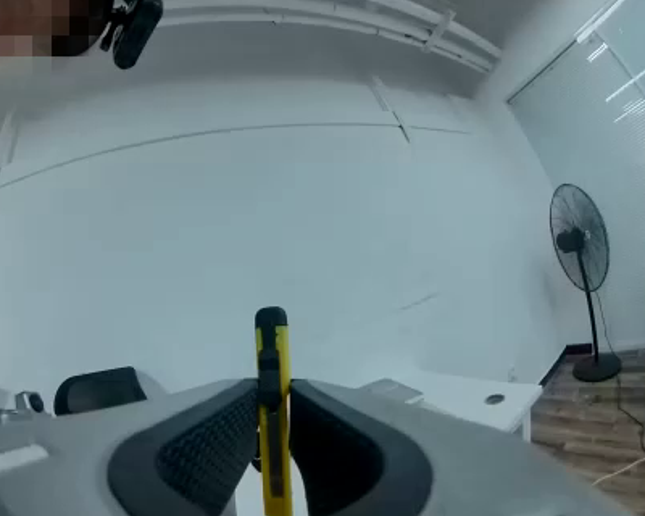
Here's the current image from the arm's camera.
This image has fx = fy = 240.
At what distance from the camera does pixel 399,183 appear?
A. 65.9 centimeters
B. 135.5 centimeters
B.
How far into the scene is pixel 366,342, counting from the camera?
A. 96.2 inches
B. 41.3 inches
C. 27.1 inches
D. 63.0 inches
B.
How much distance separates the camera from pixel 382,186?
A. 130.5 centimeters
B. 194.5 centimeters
A.
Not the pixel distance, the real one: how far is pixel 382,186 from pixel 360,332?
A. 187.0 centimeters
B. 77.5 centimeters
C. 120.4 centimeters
B.
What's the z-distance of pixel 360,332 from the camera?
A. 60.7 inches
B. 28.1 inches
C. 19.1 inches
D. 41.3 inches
D.
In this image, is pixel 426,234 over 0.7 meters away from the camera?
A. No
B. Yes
B.
